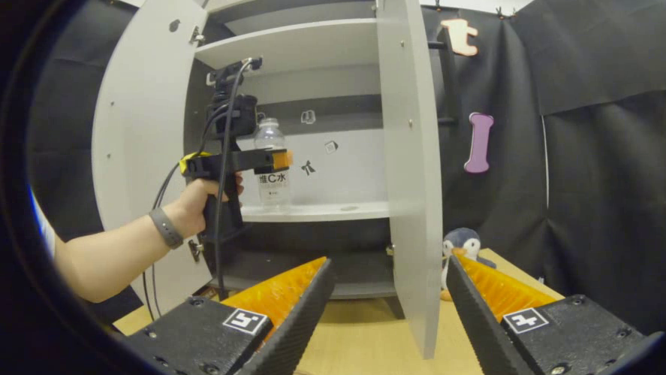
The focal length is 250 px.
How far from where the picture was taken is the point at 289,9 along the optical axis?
48.7cm

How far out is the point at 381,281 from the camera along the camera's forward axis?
54.6 cm

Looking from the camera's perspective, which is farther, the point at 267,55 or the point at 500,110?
the point at 500,110

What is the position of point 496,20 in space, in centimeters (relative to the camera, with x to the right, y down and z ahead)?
(78.1, -97.1, 72.3)

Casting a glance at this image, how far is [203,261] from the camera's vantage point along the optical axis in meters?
0.535

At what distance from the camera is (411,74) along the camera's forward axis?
0.629ft

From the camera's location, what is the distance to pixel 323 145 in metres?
0.726

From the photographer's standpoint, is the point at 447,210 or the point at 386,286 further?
the point at 447,210

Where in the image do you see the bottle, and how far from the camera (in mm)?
(269, 138), 476 mm

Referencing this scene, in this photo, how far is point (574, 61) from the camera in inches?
16.35

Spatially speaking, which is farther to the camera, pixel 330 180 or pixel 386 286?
pixel 330 180

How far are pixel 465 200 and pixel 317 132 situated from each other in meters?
0.699

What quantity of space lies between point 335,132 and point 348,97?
0.428ft

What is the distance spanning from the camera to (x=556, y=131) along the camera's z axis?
2.109 feet

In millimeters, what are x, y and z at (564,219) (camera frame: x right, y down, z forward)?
(958, 195, 662)

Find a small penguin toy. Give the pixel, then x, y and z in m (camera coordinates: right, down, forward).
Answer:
(459, 243), at (0.326, 0.178, 0.558)

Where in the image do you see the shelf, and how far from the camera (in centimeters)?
(324,211), 49.3 centimeters

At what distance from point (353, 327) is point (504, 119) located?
1.055 m

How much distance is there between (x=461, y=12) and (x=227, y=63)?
1140 mm

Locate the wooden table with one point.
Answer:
[369,371]

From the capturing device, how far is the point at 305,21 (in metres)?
0.563
